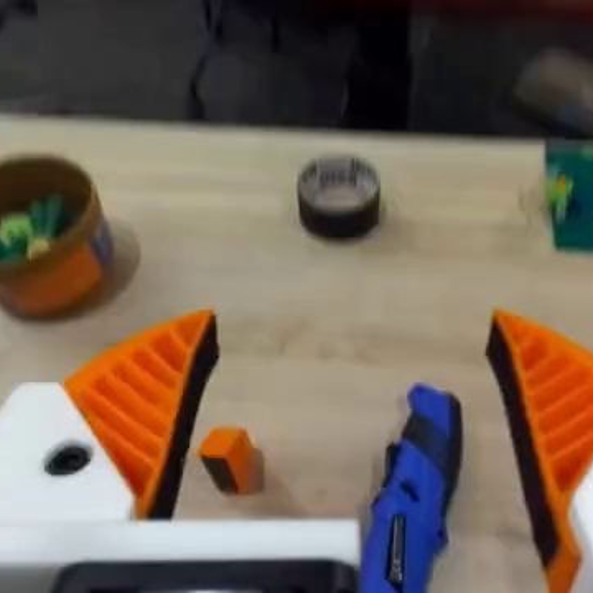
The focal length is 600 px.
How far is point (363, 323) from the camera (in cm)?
56.1
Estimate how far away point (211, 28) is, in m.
2.25
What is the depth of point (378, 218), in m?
0.63
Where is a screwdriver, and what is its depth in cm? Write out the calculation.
Location: (414, 480)
Edge pixels: (381, 485), (450, 502)
Size in pixels = √((450 − 381)² + (502 − 485)²) = 71 px
True size ≈ 5.1 cm
Distance = focal length × true size ÷ size in pixels = 600 × 5.1 ÷ 71 = 43.1 cm
